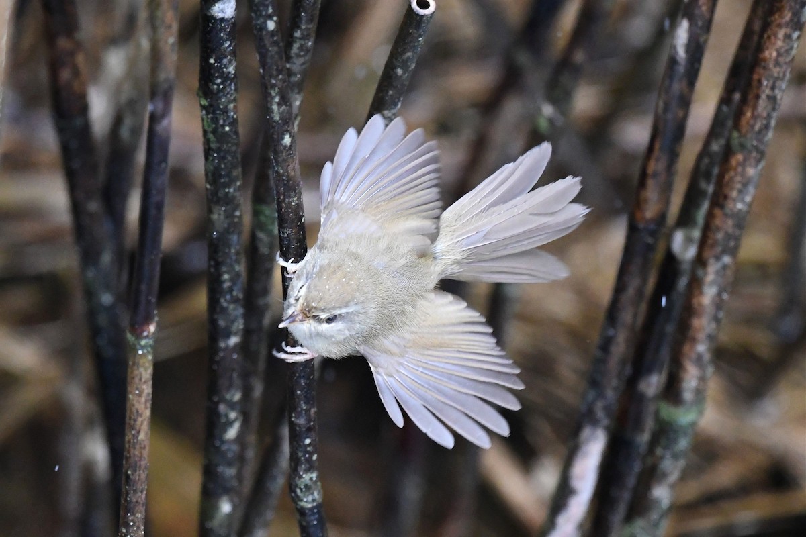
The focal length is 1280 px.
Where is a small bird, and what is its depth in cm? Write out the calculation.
Pixel: (408, 267)
Opposite edges: (416, 422), (423, 132)
Span in pixels = sqrt((423 - 416)^2 + (422 - 132)^2) = 290 px
Real span ≈ 10.3 cm
Depth = focal length * real span / span in pixels = 1280 * 10.3 / 290 = 45.5 cm
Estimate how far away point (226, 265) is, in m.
0.429
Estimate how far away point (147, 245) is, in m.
0.420
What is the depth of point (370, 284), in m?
0.458
